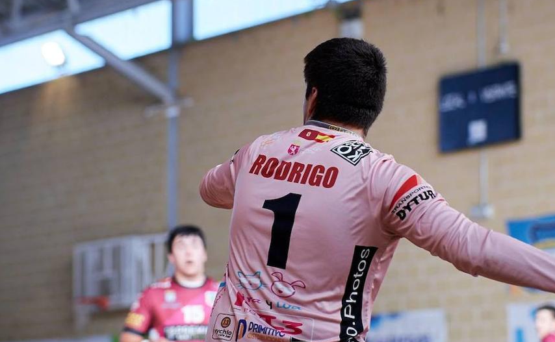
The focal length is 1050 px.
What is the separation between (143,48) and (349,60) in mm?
11130

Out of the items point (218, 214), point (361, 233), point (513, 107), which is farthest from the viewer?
point (218, 214)

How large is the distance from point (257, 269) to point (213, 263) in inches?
385

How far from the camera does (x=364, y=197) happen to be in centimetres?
225

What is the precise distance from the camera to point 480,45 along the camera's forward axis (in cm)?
1019

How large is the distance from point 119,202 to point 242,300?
10914 millimetres

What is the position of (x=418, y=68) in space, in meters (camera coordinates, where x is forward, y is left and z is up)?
(10.64, -1.43, 1.04)

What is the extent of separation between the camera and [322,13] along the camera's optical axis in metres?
11.5

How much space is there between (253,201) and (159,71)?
35.4 ft

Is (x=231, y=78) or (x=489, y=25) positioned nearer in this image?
(x=489, y=25)

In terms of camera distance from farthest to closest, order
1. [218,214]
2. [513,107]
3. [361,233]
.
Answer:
[218,214], [513,107], [361,233]

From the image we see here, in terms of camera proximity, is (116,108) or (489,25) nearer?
(489,25)

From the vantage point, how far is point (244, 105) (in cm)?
1209

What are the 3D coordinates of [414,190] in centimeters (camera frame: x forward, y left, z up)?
(220, -29, -4)

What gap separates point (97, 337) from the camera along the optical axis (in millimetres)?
12899

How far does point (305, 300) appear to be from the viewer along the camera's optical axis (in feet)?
7.38

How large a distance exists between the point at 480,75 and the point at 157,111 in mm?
4430

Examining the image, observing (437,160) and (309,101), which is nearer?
(309,101)

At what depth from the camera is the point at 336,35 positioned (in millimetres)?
11221

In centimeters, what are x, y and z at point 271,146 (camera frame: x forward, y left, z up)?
(242, 1, 6)

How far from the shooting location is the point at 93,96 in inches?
534

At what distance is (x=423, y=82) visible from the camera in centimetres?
1057

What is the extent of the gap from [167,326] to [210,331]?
391cm
